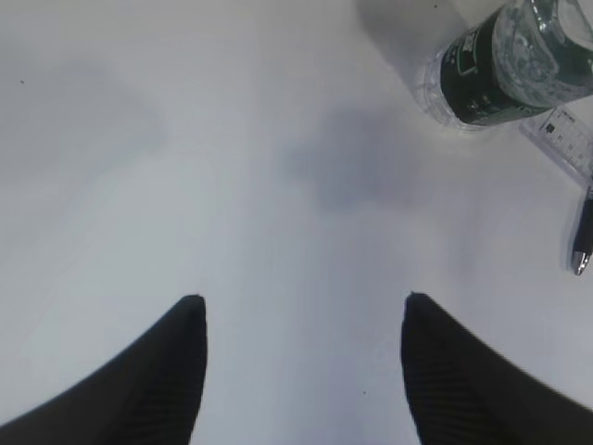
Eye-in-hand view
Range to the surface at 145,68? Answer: 276 mm
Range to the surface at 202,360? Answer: 114 mm
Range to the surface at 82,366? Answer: 269 mm
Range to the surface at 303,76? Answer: 293 mm
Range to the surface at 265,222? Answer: 288 mm
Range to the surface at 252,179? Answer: 287 mm
